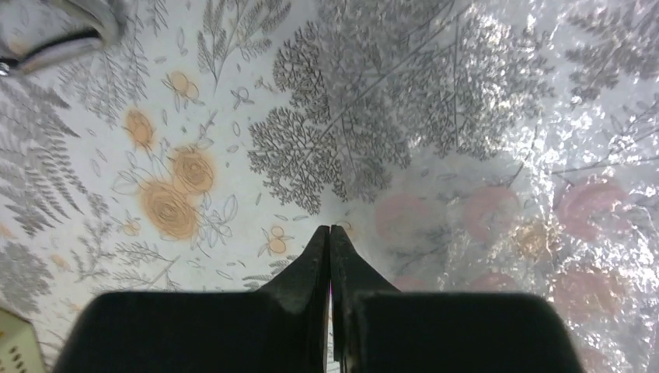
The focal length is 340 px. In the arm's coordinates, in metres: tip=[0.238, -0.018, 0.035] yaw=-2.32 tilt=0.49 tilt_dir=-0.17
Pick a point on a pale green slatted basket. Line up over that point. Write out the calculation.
Pale green slatted basket: at (15, 324)
Where the gripper would land: (349, 197)
Gap right in the picture ≈ -0.360 m
Gap up in the picture ≈ -0.203 m
Picture right, in the arm's axes = (cos(yaw), sin(yaw)) = (cos(-2.32), sin(-2.32)) = (-0.681, -0.732)
Picture up, in the arm's axes = (-sin(yaw), cos(yaw)) = (0.732, -0.681)
Move = gap right × picture right + gap up × picture up = -0.360 × (-0.681, -0.732) + (-0.203) × (0.732, -0.681) = (0.097, 0.402) m
Goal = tip + move = (0.238, -0.018) + (0.097, 0.402) = (0.335, 0.384) m
Distance to move = √(0.097² + 0.402²) = 0.414 m
Lined up before moving (within 0.02 m)? 0.414 ≥ 0.02, so no
